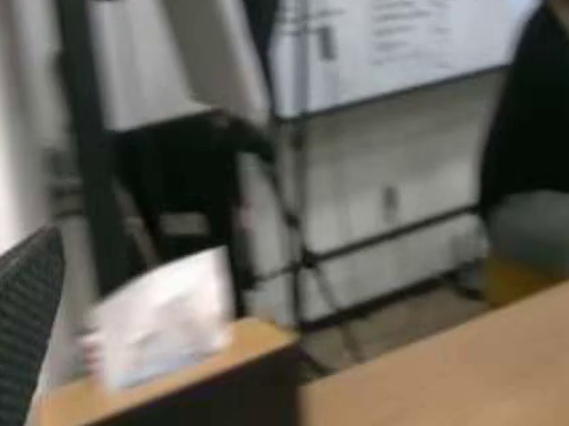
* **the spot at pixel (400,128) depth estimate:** 2.876 metres.
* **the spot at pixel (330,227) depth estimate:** 2.828 metres.
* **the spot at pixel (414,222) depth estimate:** 2.965 metres.
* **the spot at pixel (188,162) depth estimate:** 2.507 metres.
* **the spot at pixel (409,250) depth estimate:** 2.966 metres.
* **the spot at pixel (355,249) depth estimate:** 2.862 metres.
